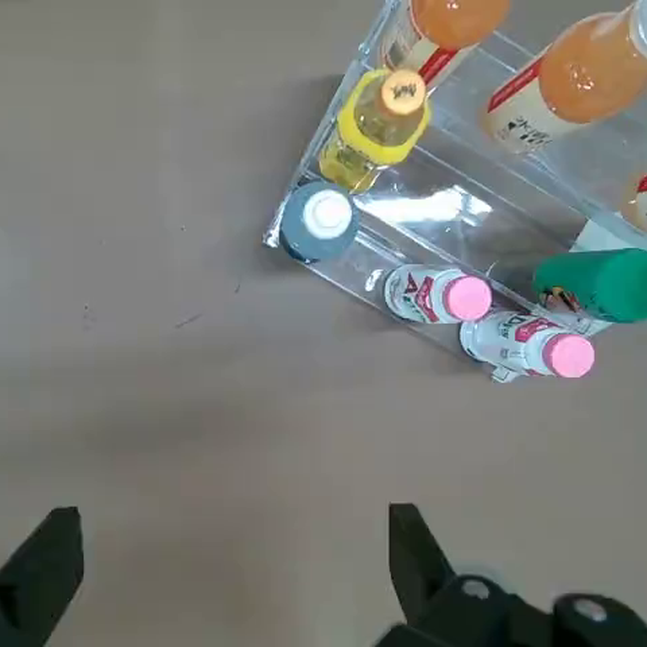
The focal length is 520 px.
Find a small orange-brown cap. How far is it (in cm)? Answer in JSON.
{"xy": [403, 90], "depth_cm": 33.0}
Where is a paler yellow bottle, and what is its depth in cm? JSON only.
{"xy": [382, 120], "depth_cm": 34.9}
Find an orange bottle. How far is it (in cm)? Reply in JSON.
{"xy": [595, 70], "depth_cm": 30.6}
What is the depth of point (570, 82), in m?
0.324
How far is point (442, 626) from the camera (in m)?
0.085
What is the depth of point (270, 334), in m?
0.657
